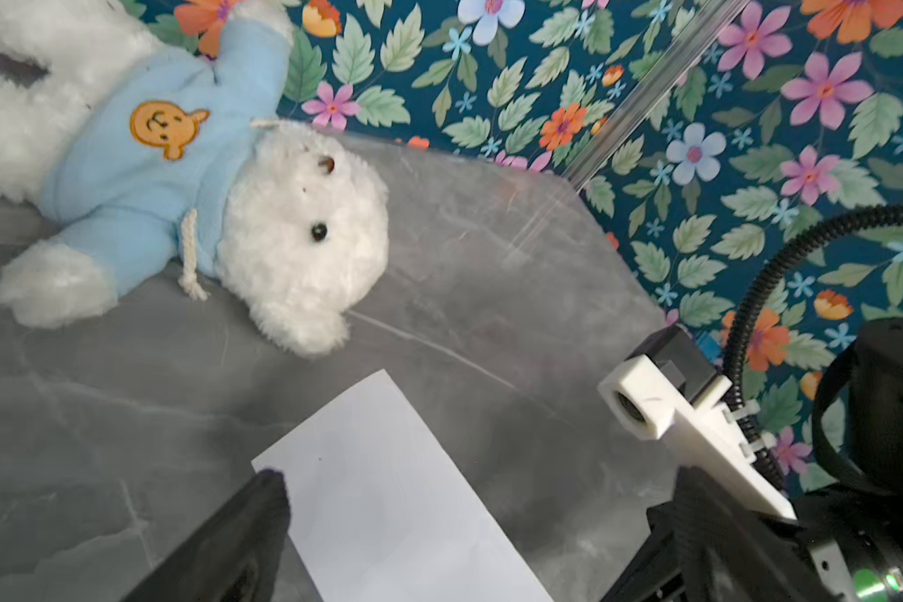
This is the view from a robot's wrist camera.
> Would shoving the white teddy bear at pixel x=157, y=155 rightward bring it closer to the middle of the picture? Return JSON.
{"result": "yes"}
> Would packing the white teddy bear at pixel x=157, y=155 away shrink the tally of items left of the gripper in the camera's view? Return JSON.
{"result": "yes"}
